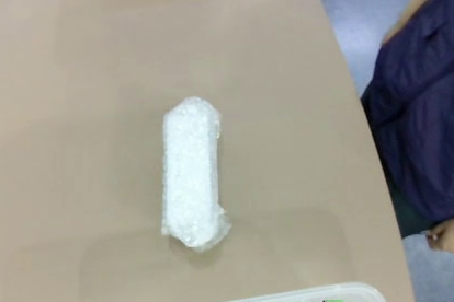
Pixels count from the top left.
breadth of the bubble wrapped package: 6 cm
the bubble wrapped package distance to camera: 41 cm
